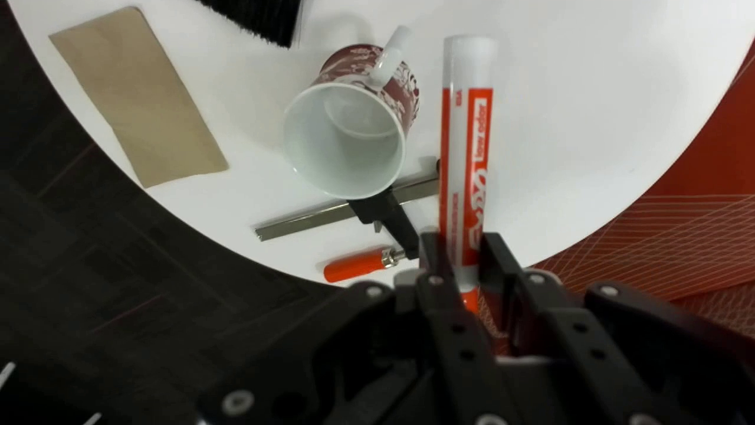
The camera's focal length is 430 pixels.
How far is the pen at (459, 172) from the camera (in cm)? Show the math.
True size ≈ 1.7 cm
Endpoints: (440, 171), (487, 175)
Size in the image = √((487 - 440)² + (175 - 171)²) = 47 px
Depth = focal length · true size / size in the image = 430 · 1.7 / 47 = 15.6 cm
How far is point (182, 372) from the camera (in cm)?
242.3
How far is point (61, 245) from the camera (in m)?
1.84
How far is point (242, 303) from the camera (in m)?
1.88
